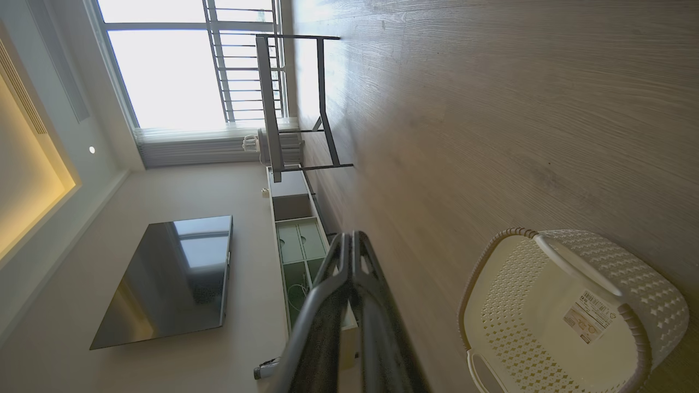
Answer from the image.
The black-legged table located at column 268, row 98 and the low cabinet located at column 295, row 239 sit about 96 cm from each other.
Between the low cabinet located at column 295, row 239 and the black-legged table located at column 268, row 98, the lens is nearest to the black-legged table.
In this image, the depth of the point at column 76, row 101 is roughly 246 cm.
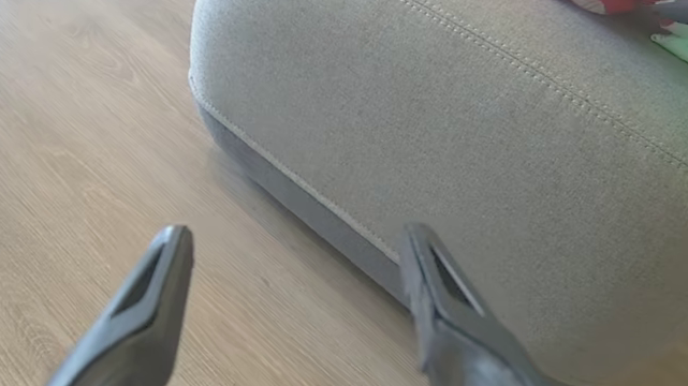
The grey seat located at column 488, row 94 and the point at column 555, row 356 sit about 24 cm from each other.
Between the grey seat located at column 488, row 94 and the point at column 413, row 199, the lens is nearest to the grey seat located at column 488, row 94.
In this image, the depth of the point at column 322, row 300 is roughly 61 cm.
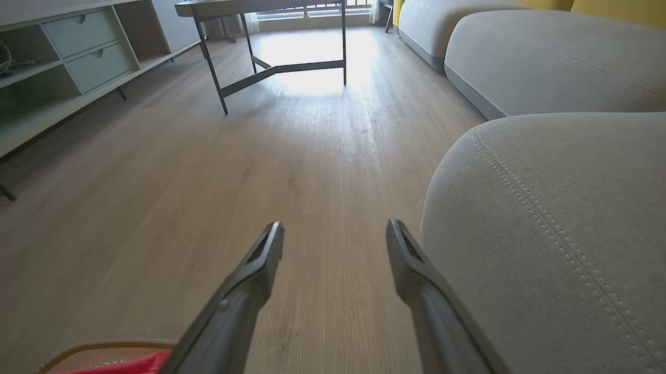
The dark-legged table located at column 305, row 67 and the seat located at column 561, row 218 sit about 141 cm from each other.
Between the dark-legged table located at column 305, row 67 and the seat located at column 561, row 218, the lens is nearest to the seat.
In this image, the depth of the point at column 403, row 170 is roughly 82 cm.
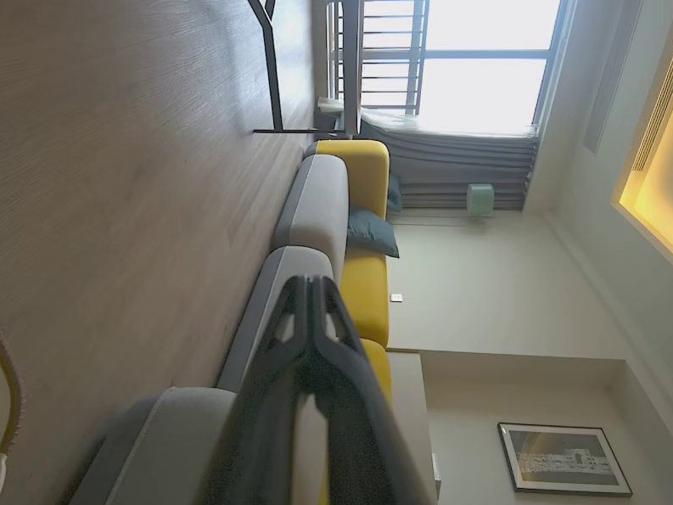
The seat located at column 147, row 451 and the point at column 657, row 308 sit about 284 cm from each other.
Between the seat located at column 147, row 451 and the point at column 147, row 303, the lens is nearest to the seat located at column 147, row 451.
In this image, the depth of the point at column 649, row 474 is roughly 223 cm.
